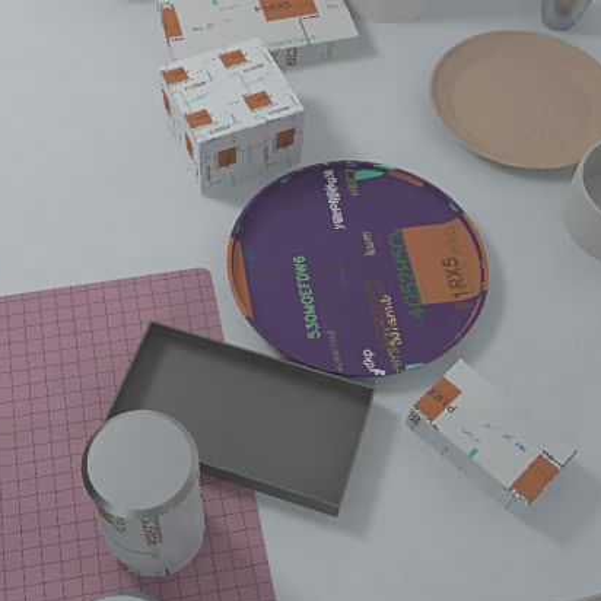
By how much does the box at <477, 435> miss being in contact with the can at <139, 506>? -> 16cm
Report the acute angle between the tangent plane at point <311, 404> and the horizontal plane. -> 0 deg
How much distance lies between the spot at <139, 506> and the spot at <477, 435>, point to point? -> 25cm
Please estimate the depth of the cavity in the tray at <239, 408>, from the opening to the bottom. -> 2cm
